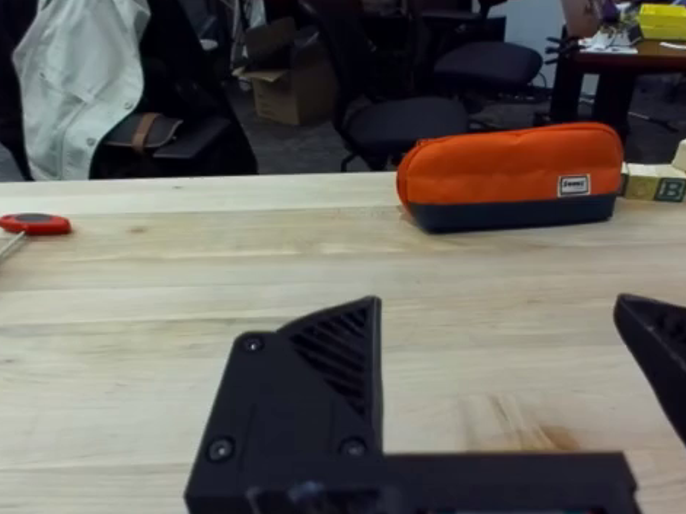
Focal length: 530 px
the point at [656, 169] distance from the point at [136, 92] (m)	0.945
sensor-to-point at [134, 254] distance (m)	0.549
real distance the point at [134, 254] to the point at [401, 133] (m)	1.171
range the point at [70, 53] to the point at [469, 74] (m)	1.457
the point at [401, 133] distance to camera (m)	1.592
